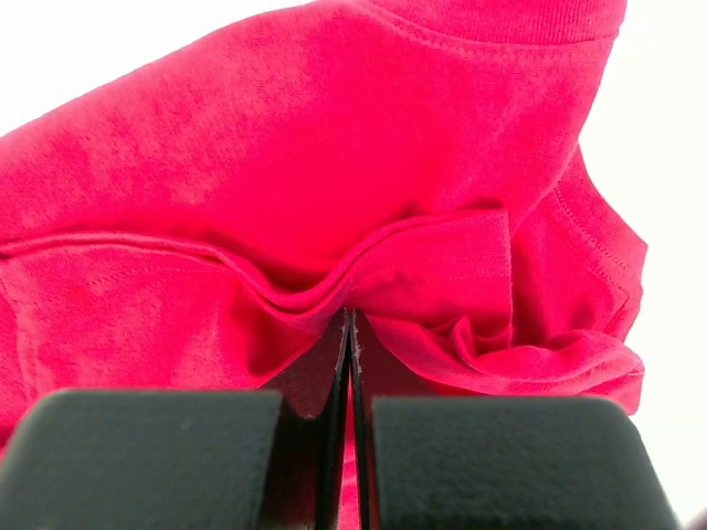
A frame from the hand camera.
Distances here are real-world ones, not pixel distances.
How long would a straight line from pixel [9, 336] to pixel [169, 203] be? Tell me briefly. That's roughly 6.7 centimeters.
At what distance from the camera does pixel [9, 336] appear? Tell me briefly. 13.4 centimeters or so.
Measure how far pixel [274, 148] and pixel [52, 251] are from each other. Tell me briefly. 7.2 centimeters
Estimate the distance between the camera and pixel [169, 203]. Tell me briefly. Approximately 12.9 centimeters.
